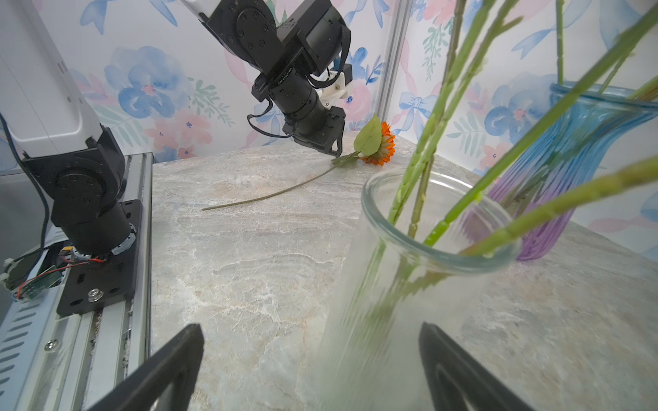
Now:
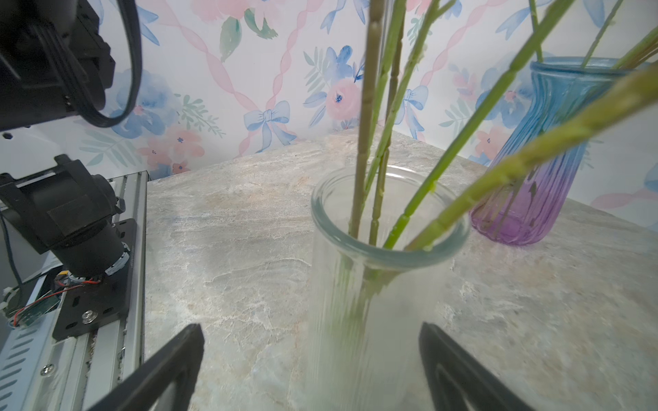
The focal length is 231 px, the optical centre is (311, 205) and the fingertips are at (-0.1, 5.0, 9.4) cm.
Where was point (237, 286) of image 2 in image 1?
[245, 276]
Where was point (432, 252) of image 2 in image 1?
[491, 259]
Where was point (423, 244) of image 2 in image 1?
[483, 250]
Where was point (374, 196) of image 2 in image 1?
[414, 200]
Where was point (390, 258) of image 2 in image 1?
[447, 260]
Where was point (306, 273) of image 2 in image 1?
[314, 269]
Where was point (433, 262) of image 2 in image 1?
[491, 269]
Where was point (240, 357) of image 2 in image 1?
[248, 347]
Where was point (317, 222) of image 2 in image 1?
[370, 216]
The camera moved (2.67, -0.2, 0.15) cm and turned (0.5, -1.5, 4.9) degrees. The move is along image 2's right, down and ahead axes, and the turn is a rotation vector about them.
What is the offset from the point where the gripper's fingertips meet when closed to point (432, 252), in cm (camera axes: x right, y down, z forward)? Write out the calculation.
Match in image 1: (491, 259)
Lens distortion: small
Corrected for the turn = (491, 259) rotated by (-0.5, 1.5, -4.9) degrees = (505, 246)
Shift in x = 505 − 432 = 73 px
Pixels from centre = 505 − 311 = 194 px
Depth = (focal length × move right − pixels from centre × move ahead) / shift = (231 × 2.67 − 194 × 0.15) / 73 = (616.77 − 29.1) / 73 = 587.67 / 73 = 8.1 cm
Right of the camera = (x − centre x) × depth / focal length = (432 − 311) × 8.1 / 231 = 4.2 cm
Down from the camera = (y − centre y) × depth / focal length = (252 − 205) × 8.1 / 231 = 1.6 cm
Offset = (right, down, depth) − fingertips = (4.2, 1.6, 8.1) − (-0.1, 5.0, 9.4) = (4.3, -3.4, -1.3) cm
Would closing now pinch that exact spot? no
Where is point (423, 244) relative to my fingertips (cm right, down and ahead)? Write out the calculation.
Match in image 1: (483, 250)
Lens distortion: small
Corrected for the turn = (483, 250) rotated by (-0.5, 1.5, -4.9) degrees = (496, 238)
Shift in x = 496 − 423 = 73 px
Pixels from centre = 496 − 311 = 185 px
Depth = (focal length × move right − pixels from centre × move ahead) / shift = (231 × 2.67 − 185 × 0.15) / 73 = (616.77 − 27.75) / 73 = 589.02 / 73 = 8.1 cm
Right of the camera = (x − centre x) × depth / focal length = (423 − 311) × 8.1 / 231 = 3.9 cm
Down from the camera = (y − centre y) × depth / focal length = (244 − 205) × 8.1 / 231 = 1.4 cm
Offset = (right, down, depth) − fingertips = (3.9, 1.4, 8.1) − (-0.1, 5.0, 9.4) = (4.0, -3.6, -1.3) cm
Would closing now pinch that exact spot? no
